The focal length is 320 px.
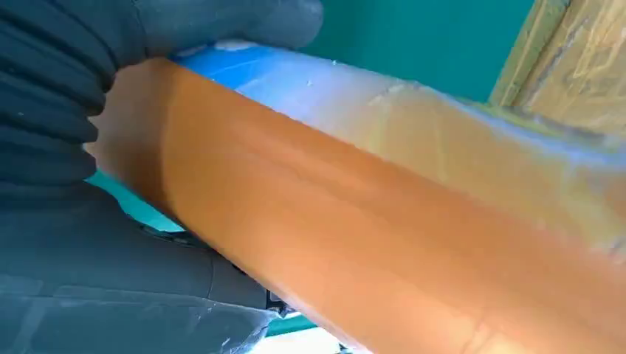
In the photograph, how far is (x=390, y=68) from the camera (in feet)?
0.820

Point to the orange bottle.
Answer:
(384, 244)

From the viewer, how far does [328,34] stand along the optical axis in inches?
8.71

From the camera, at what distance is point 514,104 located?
0.986 ft

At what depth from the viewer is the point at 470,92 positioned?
0.924 feet
